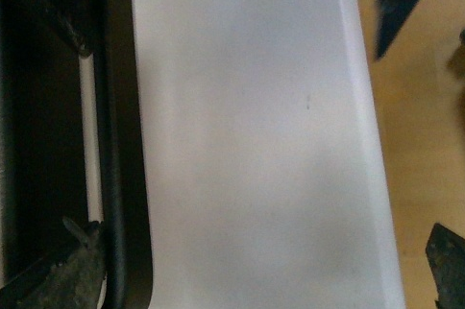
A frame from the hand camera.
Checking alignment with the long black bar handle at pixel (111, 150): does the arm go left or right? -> Left
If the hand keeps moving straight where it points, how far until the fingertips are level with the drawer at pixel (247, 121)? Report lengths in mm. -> Approximately 166 mm
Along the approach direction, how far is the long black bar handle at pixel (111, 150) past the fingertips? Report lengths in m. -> Approximately 0.006 m
